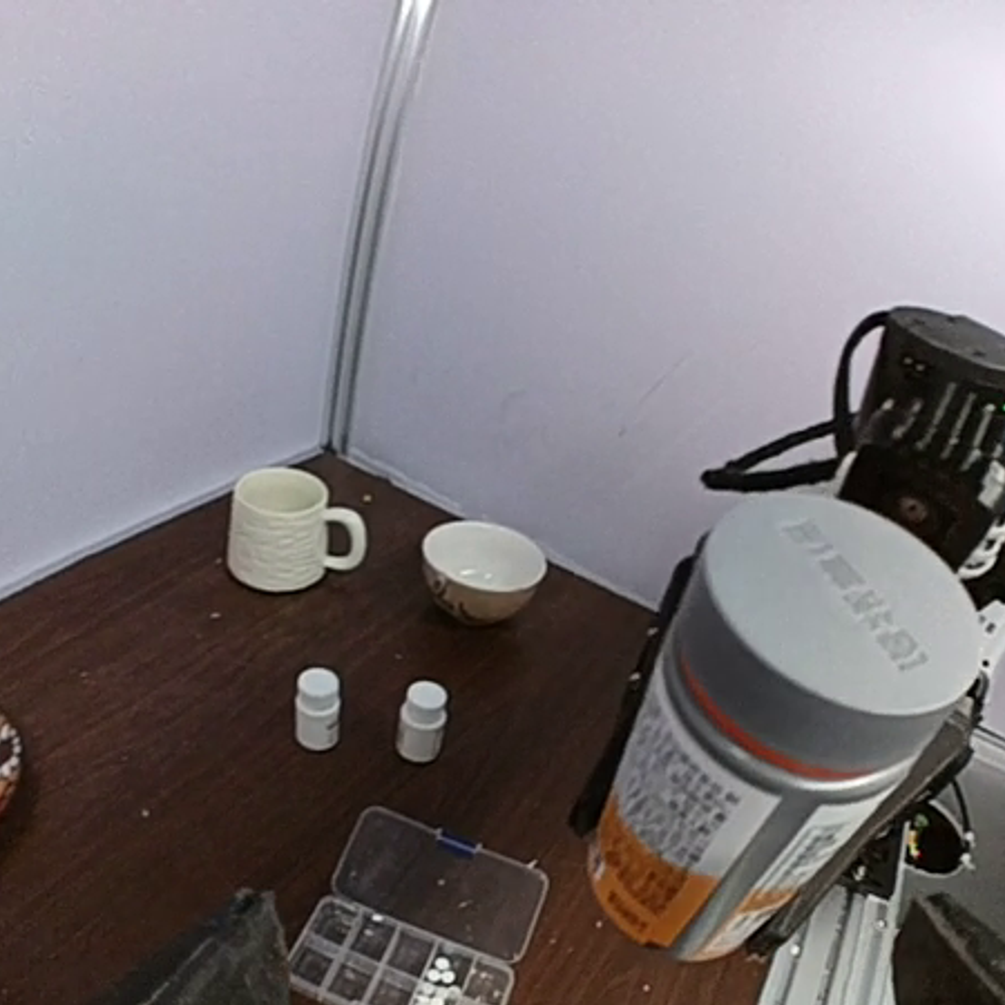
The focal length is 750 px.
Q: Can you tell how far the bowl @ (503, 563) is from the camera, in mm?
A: Approx. 733 millimeters.
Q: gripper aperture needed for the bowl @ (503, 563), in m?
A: Approx. 0.113 meters.
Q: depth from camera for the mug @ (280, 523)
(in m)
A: Approx. 0.636 meters.
